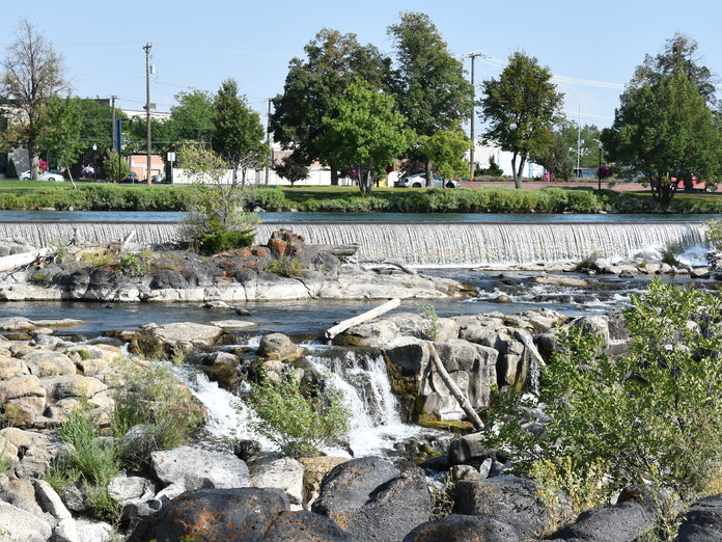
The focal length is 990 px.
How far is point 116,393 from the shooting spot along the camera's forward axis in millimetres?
11474

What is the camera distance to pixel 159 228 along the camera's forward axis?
27.8 metres

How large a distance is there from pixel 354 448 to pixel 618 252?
68.8 ft

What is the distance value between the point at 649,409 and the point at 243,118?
191 feet

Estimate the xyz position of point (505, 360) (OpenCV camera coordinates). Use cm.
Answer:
(210, 130, 1436)

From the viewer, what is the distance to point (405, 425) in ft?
43.0

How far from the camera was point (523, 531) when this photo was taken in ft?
21.4

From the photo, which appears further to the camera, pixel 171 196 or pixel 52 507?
pixel 171 196

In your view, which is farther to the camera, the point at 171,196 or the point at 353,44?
the point at 353,44

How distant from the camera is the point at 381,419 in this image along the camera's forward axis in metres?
13.2

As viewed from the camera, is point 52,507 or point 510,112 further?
point 510,112

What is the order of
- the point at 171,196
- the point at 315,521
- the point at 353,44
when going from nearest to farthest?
the point at 315,521 → the point at 171,196 → the point at 353,44

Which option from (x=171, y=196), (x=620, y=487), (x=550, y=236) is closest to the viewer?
(x=620, y=487)

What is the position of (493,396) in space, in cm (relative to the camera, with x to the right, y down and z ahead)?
(178, 168, 1328)

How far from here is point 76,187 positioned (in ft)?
143

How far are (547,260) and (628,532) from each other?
24175 millimetres

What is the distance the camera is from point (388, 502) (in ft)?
23.2

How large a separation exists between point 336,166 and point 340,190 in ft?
6.70

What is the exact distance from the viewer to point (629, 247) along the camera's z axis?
3152 centimetres

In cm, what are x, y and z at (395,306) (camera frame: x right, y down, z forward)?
(64, 66, 1829)

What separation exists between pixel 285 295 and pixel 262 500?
14908 millimetres

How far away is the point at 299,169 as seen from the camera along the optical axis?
6430cm

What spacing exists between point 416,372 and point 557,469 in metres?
6.15
